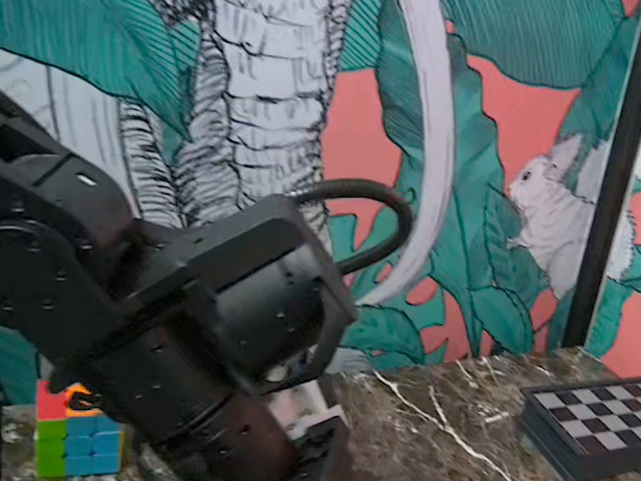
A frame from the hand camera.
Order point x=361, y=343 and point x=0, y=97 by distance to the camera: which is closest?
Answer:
I'd say point x=0, y=97.
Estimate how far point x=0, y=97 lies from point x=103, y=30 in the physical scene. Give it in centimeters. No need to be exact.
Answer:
Roughly 31 centimetres.
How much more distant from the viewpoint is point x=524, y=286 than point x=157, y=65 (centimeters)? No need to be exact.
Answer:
Just about 22 centimetres.
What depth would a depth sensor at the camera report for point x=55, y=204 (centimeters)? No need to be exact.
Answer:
The camera is 30 centimetres from point x=55, y=204.
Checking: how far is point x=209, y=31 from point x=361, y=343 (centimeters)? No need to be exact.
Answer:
My estimate is 36 centimetres.
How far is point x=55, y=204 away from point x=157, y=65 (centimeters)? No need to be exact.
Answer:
About 38 centimetres apart.
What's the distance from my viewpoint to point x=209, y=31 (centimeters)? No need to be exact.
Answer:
The depth is 66 centimetres.
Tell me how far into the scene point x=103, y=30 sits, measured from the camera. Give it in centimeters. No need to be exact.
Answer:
64 centimetres or so.
